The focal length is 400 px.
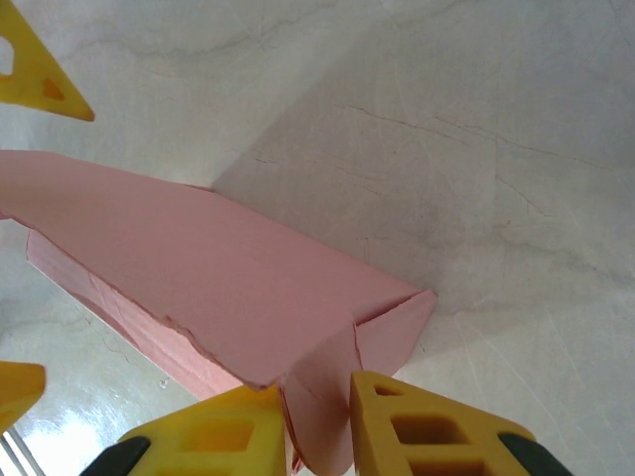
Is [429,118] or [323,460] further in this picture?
[429,118]

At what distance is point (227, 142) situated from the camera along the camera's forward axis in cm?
25.0

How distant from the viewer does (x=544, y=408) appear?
171 millimetres

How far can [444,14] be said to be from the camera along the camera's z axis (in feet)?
0.626

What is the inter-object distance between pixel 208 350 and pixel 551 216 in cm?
15.6

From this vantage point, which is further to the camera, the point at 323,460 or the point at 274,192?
the point at 274,192

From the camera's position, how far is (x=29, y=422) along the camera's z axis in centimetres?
35.4

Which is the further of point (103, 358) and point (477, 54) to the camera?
point (103, 358)

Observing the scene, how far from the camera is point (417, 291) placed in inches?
7.05

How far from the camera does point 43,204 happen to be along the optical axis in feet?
0.416

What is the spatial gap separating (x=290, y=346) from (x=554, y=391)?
0.474 feet

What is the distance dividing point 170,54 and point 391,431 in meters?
0.284

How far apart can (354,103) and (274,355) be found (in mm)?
166

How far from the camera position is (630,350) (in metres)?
0.158

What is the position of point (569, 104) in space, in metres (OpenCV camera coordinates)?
(0.105, -0.056, 0.167)

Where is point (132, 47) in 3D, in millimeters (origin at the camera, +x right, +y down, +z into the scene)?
(-134, -138, 291)

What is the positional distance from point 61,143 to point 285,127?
0.221m

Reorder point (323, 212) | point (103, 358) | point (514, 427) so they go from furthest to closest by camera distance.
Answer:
1. point (103, 358)
2. point (323, 212)
3. point (514, 427)

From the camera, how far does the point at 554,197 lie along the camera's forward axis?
0.170m

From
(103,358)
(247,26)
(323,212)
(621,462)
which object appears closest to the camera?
(621,462)

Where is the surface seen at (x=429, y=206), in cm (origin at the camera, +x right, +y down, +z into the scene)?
(5.4, -1.5, 19.4)

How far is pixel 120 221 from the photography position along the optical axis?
127mm

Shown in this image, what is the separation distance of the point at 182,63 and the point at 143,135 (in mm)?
58
